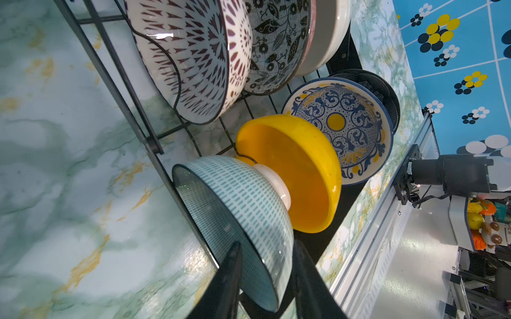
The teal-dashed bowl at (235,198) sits 3.0 cm from the gripper's fingertips.
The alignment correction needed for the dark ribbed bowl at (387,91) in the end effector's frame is 14.5 cm to the right and 5.1 cm up.
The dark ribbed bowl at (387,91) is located 21.8 cm from the end effector's fingertips.
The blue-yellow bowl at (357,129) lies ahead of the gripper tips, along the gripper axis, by 14.8 cm.
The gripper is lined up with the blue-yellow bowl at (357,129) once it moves 11.6 cm to the right and 0.9 cm up.
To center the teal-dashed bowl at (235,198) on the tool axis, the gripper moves 1.6 cm to the left and 2.0 cm up.
